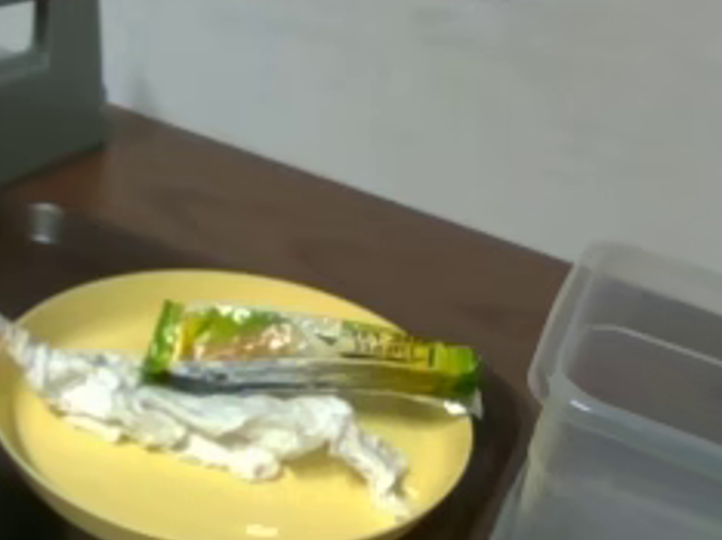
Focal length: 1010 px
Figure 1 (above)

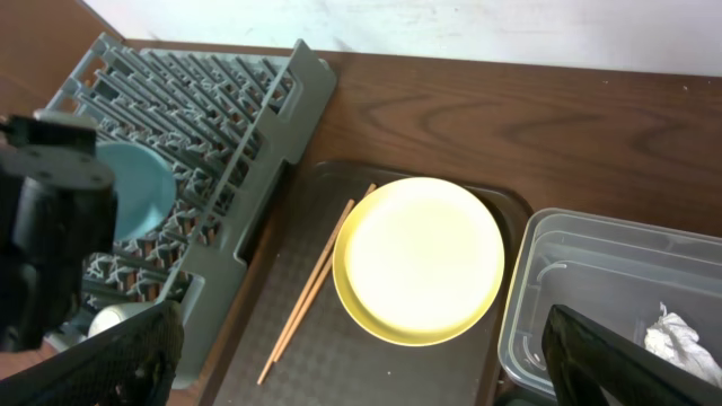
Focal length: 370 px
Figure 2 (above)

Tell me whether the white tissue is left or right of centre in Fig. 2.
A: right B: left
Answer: A
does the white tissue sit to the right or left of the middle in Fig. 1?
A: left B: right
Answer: A
